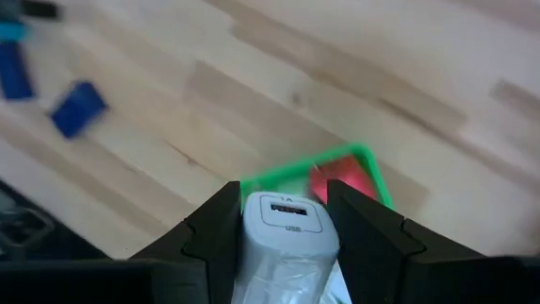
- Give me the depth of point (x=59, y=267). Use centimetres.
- 3.5 centimetres from the camera.
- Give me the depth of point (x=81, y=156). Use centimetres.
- 33.6 centimetres from the camera.
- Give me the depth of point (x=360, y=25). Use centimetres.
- 21.3 centimetres from the camera.
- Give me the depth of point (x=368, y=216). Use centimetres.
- 7.7 centimetres from the camera.
